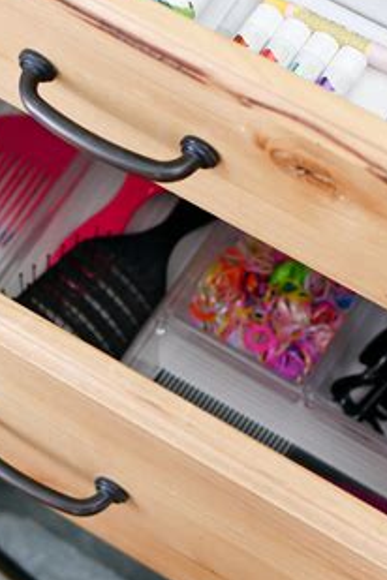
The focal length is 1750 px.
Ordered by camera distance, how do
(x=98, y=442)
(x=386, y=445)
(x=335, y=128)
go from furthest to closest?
(x=386, y=445) > (x=98, y=442) > (x=335, y=128)

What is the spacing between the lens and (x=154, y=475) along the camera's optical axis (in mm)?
899

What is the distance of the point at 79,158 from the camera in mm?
1204

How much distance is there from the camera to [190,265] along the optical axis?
114cm

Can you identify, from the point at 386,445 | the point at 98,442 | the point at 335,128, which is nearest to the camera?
the point at 335,128

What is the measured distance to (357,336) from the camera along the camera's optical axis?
1.15m

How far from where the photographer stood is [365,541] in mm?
817

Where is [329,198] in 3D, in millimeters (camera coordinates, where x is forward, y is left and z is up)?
(799, -62, 42)

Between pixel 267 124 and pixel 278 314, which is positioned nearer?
pixel 267 124

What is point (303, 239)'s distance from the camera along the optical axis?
85cm

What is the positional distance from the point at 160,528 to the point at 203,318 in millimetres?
184

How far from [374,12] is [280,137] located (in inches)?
6.7

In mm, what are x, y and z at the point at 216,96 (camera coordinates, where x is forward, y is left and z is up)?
(779, -11, 86)

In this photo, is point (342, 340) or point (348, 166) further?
point (342, 340)

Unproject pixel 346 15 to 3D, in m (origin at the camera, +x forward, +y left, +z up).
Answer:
(0.92, -0.08, 0.14)

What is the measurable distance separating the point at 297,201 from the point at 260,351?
0.30 m

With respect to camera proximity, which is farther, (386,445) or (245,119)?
(386,445)

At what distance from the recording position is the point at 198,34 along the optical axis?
0.77 metres

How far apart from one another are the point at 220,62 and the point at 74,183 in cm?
45

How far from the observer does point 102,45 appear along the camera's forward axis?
0.80 metres

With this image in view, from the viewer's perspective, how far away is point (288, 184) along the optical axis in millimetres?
810

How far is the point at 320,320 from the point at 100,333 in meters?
0.14

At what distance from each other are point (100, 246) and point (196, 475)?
305 millimetres
